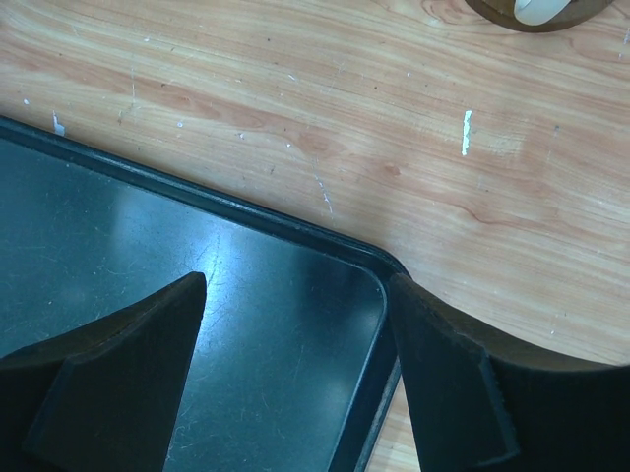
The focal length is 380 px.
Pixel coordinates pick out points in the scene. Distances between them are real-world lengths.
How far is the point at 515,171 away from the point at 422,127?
5.9 cm

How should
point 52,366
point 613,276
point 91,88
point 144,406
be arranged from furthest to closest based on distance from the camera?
1. point 91,88
2. point 613,276
3. point 144,406
4. point 52,366

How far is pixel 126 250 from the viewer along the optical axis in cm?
24.0

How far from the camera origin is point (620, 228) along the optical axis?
21.7 centimetres

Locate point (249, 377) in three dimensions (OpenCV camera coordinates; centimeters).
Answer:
(-3.9, 8.9, 23.7)

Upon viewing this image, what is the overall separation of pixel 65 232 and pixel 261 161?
0.442 ft

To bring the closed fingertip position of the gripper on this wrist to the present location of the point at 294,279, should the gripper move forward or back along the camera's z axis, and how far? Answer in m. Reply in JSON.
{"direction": "forward", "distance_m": 0.083}

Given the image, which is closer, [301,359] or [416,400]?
[416,400]

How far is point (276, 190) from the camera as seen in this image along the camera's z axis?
23.2 centimetres

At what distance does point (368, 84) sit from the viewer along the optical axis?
22.5 centimetres

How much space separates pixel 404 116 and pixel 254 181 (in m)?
0.097

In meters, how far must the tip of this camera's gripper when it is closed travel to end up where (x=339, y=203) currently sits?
0.092

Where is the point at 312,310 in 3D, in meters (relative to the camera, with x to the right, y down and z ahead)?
(0.000, 0.046, 0.232)

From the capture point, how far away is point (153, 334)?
0.102 meters

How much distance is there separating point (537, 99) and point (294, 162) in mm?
145

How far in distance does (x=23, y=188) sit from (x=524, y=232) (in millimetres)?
312

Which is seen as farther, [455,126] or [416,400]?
[455,126]

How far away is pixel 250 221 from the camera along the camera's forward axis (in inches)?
8.83

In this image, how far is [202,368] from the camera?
239 mm

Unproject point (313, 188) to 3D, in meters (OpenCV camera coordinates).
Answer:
(0.001, -0.027, 0.230)

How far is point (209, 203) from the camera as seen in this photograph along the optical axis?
8.67 inches

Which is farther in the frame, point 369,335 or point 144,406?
point 369,335

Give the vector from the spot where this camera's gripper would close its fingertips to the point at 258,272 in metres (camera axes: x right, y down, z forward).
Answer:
(-0.026, 0.004, 0.085)

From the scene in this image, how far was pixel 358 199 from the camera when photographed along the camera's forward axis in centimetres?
22.9

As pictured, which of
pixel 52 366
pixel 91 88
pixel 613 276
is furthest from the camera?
pixel 91 88

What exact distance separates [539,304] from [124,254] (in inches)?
10.01

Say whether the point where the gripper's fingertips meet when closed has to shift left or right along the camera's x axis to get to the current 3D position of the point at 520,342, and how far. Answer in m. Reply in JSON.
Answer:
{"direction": "right", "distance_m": 0.052}
